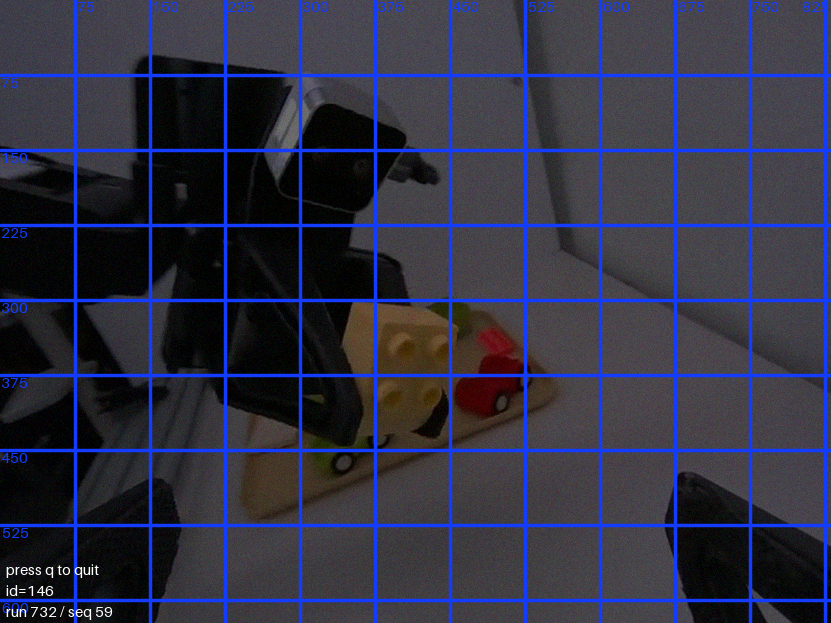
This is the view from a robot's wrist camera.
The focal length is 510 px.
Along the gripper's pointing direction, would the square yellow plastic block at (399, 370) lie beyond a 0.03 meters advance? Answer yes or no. yes
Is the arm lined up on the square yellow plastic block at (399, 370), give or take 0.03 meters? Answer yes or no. yes
